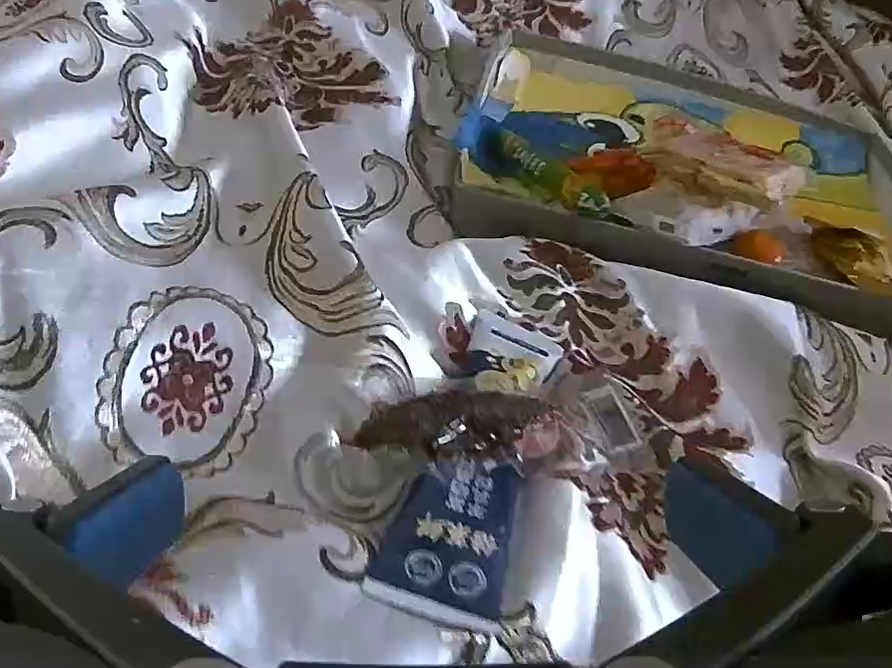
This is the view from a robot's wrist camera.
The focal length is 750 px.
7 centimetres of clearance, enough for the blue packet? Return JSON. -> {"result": true}
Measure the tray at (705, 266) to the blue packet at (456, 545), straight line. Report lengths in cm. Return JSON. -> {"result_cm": 24.2}
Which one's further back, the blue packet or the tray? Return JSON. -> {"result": "tray"}
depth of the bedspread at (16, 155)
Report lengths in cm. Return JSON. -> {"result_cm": 28.8}
